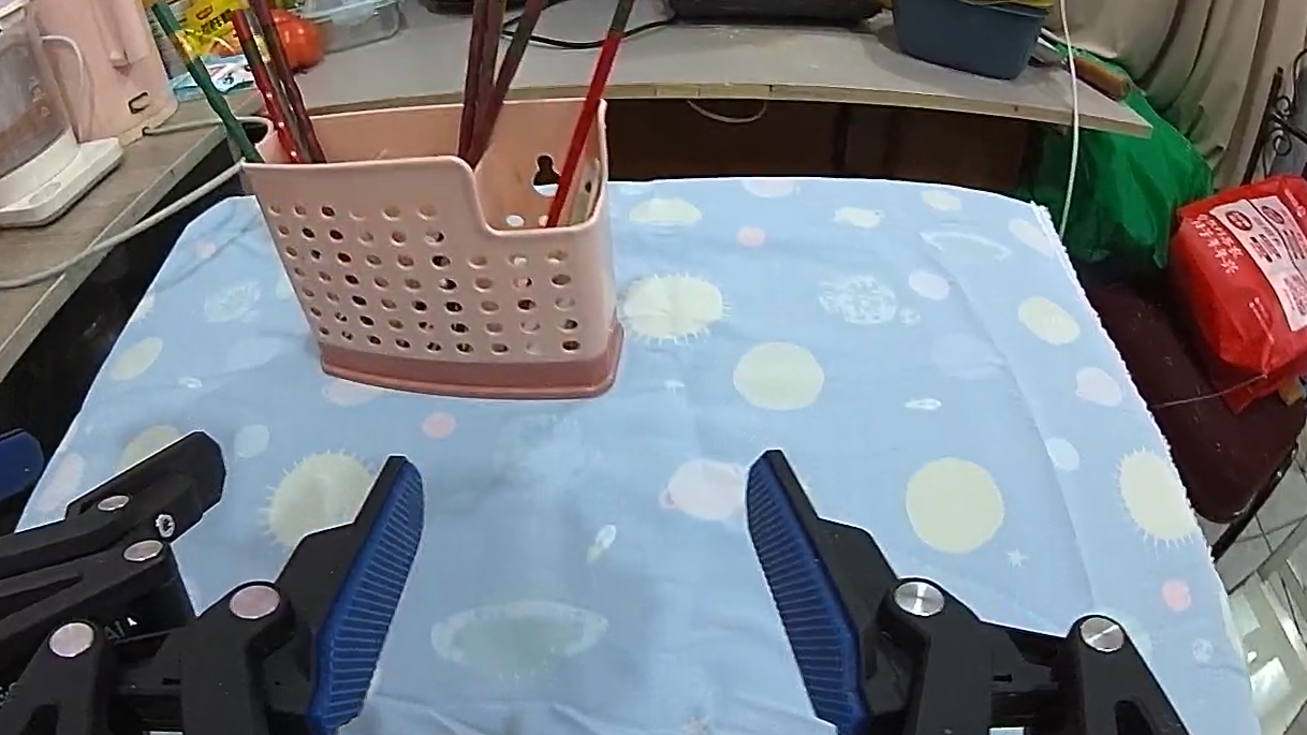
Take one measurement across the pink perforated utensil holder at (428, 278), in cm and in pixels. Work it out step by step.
Physical size: about 16.2 cm
Edges: (422, 106), (444, 394)
Size in the image = sqrt((444 - 422)^2 + (394 - 106)^2) = 289 px
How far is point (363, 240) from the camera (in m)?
0.32
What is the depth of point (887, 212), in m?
0.48
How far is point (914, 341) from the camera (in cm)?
36.9
